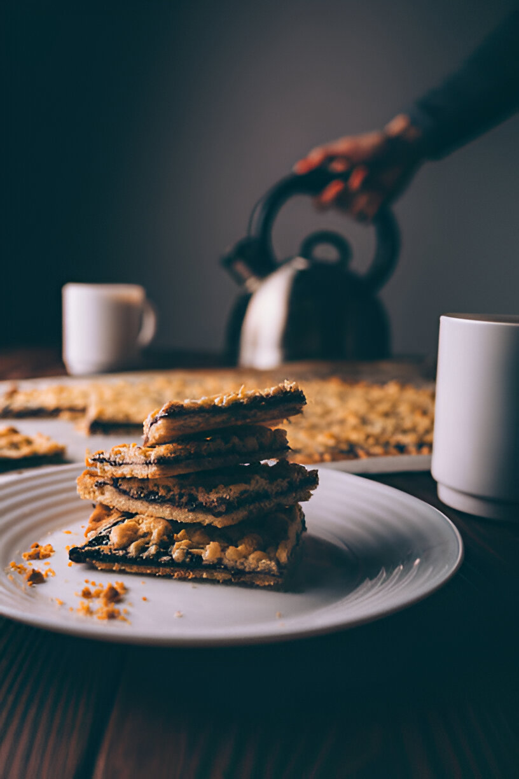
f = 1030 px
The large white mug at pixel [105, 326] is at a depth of 108.2 cm.
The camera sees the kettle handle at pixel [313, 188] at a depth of 107.2 cm.
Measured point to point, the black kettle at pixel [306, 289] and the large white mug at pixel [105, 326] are 21.7 cm apart.
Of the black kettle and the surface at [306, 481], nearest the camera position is the surface at [306, 481].
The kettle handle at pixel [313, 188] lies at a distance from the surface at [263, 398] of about 55.7 cm.
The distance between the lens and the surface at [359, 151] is 111.4 cm.
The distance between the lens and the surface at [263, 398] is 56.1 cm.
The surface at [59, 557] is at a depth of 55.4 cm.
